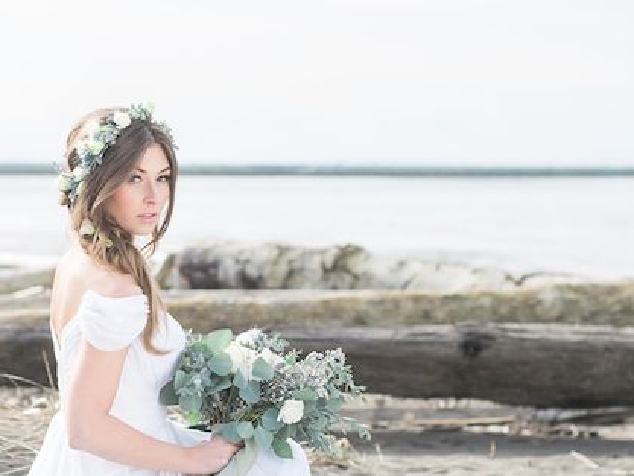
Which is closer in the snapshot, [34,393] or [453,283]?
[34,393]

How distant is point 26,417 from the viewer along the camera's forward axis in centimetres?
492

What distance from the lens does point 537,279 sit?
9.29 meters

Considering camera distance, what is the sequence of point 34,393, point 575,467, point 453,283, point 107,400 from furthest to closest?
point 453,283 > point 34,393 > point 575,467 > point 107,400

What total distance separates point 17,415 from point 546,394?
2863 millimetres

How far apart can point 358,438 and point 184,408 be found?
358cm

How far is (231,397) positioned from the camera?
3109mm

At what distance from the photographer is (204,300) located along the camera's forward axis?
23.9 ft

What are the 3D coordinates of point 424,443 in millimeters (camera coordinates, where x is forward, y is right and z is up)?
(6290, 574, -1092)

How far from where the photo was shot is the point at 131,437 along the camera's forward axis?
9.41 ft

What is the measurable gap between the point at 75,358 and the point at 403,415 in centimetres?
410

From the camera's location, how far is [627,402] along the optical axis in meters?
6.34

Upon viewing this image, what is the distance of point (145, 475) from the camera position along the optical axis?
300 cm

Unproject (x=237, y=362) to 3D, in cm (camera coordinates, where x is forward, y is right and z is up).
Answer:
(306, -21, -32)

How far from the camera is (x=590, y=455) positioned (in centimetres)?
605

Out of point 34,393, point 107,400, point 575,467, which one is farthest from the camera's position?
point 34,393

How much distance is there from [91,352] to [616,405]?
13.8 feet

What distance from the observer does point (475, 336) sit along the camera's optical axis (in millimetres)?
6306

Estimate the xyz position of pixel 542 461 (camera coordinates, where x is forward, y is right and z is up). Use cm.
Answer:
(590, 112, -111)

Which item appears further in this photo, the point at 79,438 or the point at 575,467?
the point at 575,467

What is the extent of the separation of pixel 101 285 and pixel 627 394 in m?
4.12

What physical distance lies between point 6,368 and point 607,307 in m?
3.73

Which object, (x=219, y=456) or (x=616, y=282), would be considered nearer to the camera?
(x=219, y=456)
